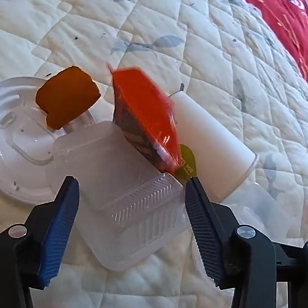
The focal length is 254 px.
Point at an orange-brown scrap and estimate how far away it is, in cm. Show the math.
Position in the image: (67, 96)
Edge pixels: (43, 112), (91, 78)
Span in the image = sqrt((91 - 43)^2 + (112 - 78)^2) = 59 px
Real span ≈ 4.3 cm
Distance from the camera = focal length * real span / span in the image = 254 * 4.3 / 59 = 18.5 cm
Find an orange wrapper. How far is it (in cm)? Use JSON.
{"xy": [145, 116], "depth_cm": 11.5}
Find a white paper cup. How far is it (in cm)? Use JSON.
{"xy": [212, 149], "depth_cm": 16.9}
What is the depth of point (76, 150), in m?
0.132
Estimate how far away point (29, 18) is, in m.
0.224
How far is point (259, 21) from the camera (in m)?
0.482
